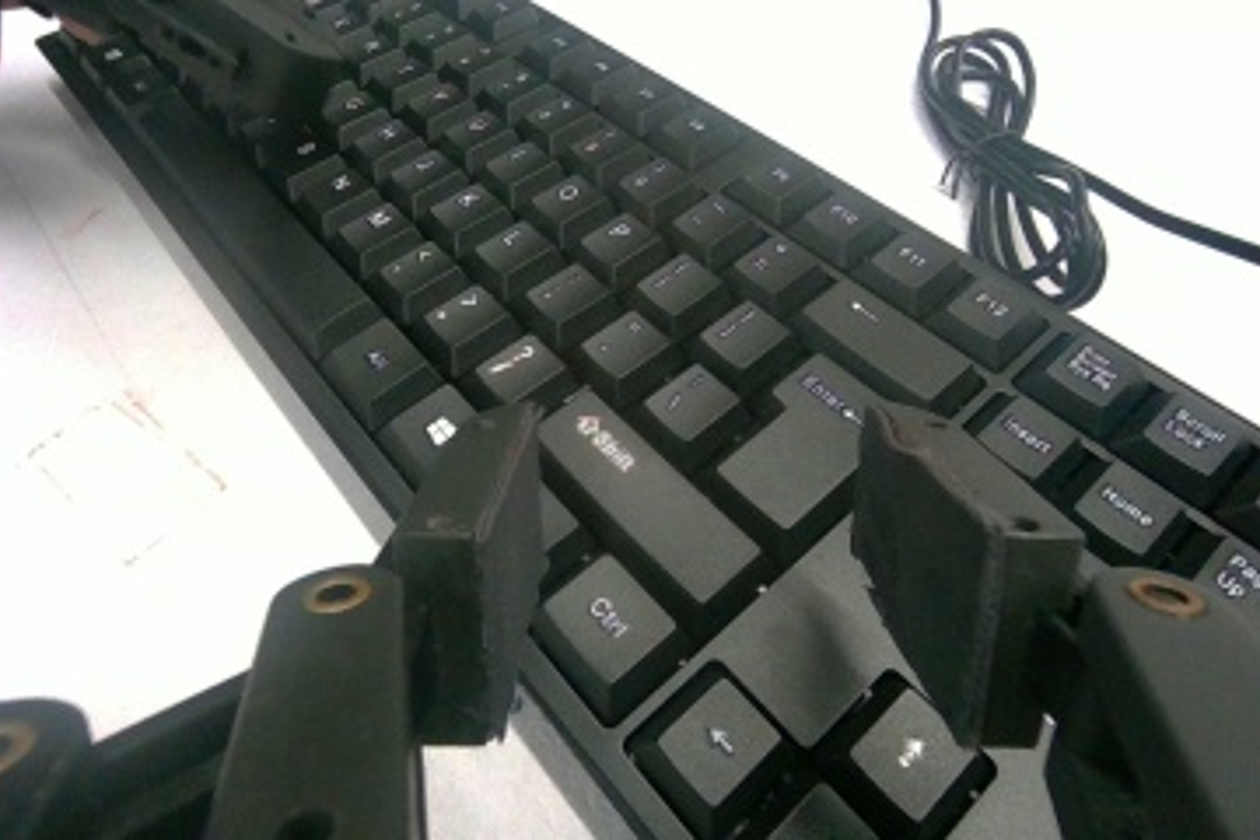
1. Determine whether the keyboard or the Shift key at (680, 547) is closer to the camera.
the Shift key
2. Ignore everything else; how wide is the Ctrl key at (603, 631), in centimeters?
1.8 centimetres
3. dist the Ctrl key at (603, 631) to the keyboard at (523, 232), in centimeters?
9.3 centimetres
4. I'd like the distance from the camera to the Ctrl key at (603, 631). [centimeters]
11.7 centimetres
